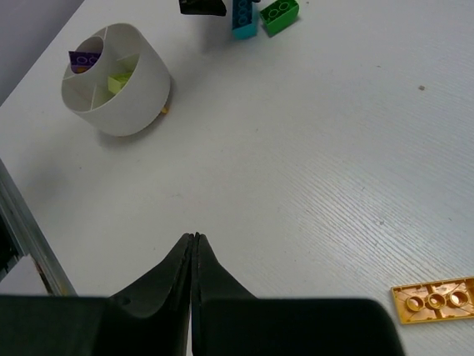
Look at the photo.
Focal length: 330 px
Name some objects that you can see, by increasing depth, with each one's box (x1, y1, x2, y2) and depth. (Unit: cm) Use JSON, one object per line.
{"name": "green toy brick", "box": [107, 73, 132, 95], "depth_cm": 44.8}
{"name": "green toy brick", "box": [260, 0, 299, 36], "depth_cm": 44.8}
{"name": "blue toy brick", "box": [232, 0, 258, 39], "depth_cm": 46.9}
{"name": "white divided cup", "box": [62, 23, 171, 137], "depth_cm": 50.4}

